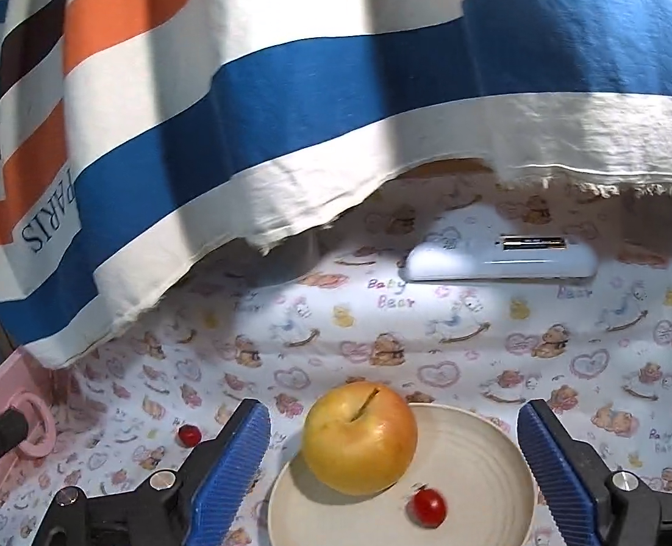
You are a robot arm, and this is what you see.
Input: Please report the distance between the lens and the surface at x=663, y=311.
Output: About 8.1 inches.
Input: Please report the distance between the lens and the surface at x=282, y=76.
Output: About 7.4 inches.
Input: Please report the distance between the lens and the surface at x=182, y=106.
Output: About 9.3 inches.
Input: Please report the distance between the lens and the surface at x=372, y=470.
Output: About 8.9 inches.
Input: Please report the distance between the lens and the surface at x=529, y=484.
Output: About 8.0 inches.
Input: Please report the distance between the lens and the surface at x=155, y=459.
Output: About 13.6 inches.
